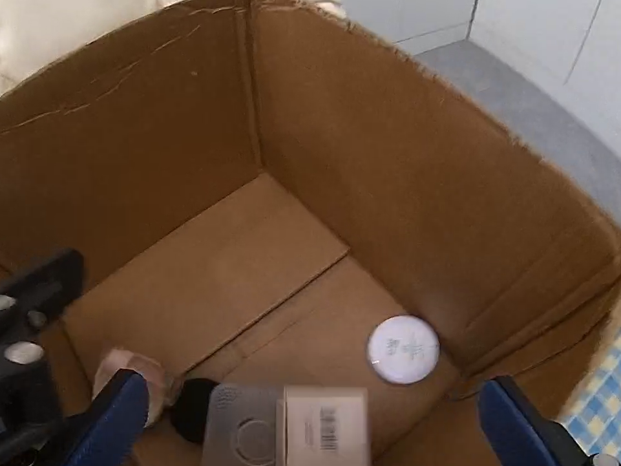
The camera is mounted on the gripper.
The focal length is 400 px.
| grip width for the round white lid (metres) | 0.06 |
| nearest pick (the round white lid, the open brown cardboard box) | open brown cardboard box |
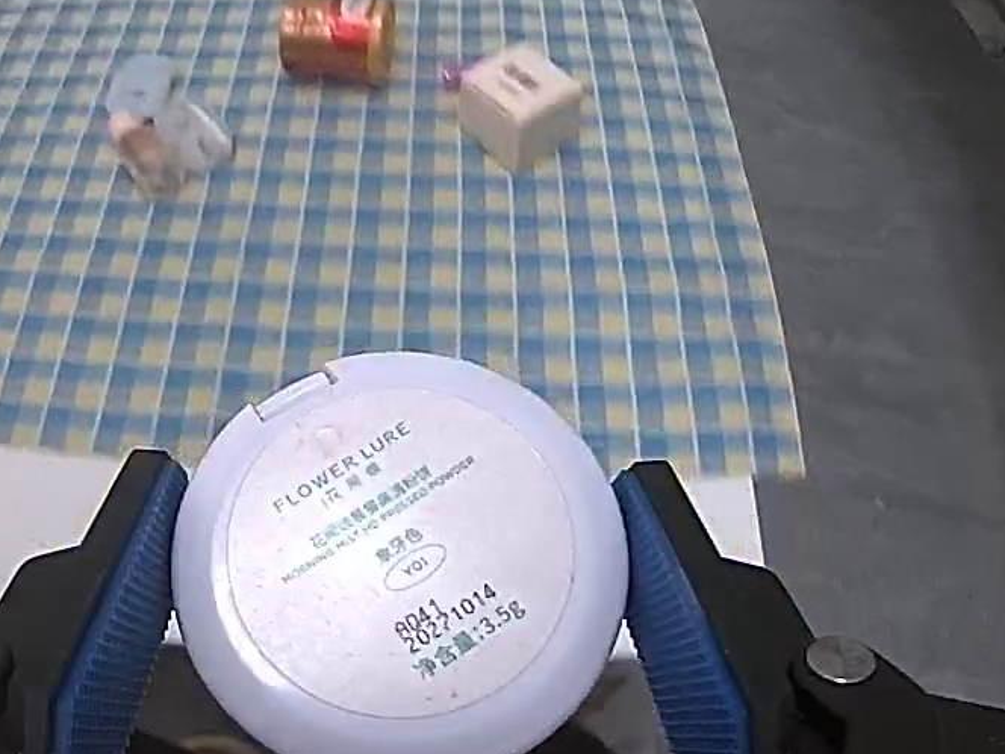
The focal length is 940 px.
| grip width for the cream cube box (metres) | 0.08 |
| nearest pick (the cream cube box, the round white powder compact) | round white powder compact |
